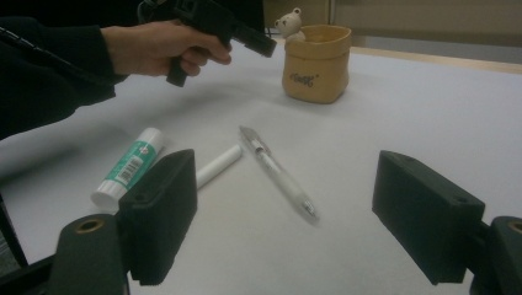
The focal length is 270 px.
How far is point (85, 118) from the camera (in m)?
0.377
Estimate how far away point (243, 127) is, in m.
0.303
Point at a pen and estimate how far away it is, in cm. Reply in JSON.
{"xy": [291, 188], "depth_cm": 21.9}
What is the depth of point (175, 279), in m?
0.172
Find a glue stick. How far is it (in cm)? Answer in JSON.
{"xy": [129, 169], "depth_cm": 24.3}
